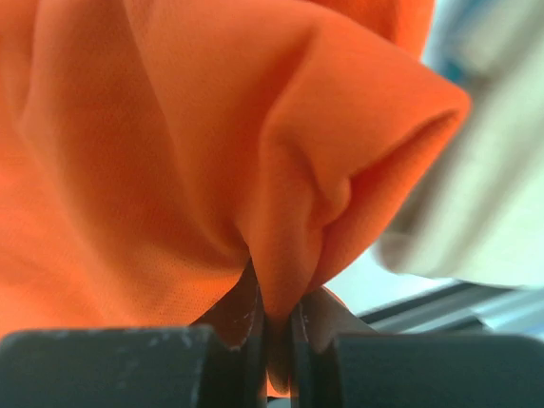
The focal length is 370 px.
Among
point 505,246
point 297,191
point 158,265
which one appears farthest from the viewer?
point 505,246

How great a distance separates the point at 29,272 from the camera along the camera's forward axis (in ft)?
0.587

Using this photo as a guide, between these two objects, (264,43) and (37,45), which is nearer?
(264,43)

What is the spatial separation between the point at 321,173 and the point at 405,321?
0.224 m

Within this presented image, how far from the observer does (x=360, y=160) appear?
100 millimetres

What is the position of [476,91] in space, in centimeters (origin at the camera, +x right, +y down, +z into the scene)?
(9.4, -5.1, 16.8)

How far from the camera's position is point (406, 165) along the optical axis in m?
0.104

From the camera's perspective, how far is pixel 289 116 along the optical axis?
0.106 meters

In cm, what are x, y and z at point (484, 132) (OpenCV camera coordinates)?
(9.7, -3.3, 16.7)

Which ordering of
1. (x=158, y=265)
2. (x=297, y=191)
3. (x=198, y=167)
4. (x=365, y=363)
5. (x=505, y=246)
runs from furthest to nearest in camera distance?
(x=505, y=246) → (x=158, y=265) → (x=198, y=167) → (x=297, y=191) → (x=365, y=363)

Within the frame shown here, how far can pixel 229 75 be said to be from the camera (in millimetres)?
112

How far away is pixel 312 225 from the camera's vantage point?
0.108 m

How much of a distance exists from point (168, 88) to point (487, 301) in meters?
0.299

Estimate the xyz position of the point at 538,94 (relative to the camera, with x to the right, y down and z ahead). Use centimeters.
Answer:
(11.6, -4.8, 15.8)

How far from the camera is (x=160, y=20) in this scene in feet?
0.377

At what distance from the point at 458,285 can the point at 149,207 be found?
0.245 metres

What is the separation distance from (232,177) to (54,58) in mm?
74

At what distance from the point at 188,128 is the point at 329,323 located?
81 millimetres

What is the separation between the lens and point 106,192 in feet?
0.484

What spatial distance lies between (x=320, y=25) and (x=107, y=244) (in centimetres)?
11.6

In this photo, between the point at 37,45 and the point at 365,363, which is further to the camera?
the point at 37,45

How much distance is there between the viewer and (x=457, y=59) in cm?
17.1

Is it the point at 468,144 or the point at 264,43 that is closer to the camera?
the point at 264,43
